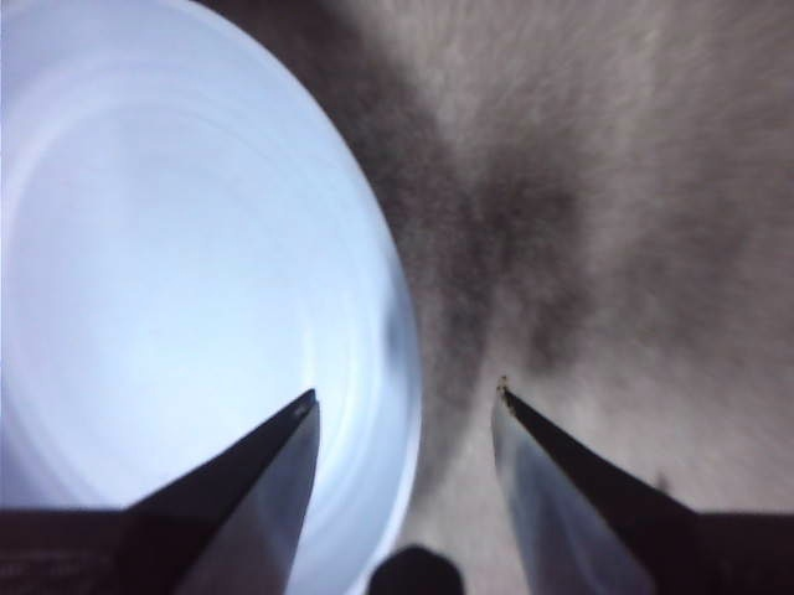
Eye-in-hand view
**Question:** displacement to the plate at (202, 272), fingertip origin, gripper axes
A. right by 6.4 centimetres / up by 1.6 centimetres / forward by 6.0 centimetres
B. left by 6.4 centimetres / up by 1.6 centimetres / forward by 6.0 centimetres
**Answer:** B

